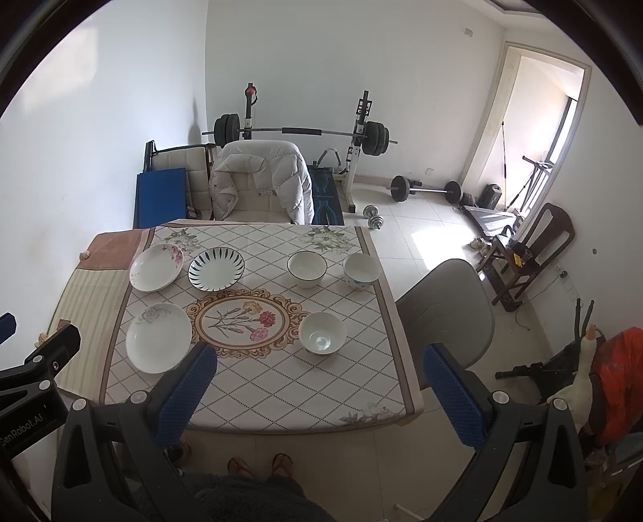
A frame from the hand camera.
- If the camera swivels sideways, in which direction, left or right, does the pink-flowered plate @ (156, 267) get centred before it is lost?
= left
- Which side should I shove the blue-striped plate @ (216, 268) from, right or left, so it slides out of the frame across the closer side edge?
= right
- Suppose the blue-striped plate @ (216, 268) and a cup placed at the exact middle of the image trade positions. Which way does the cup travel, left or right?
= left
